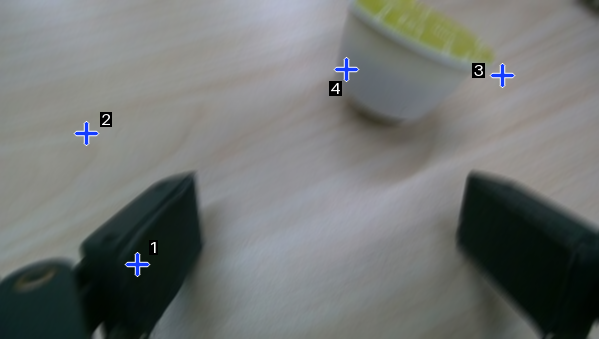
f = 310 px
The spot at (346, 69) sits 12 centimetres from the camera.
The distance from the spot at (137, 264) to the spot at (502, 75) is 17 centimetres.
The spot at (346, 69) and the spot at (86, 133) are 11 centimetres apart.
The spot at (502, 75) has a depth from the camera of 15 centimetres.
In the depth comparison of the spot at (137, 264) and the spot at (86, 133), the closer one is the spot at (137, 264).
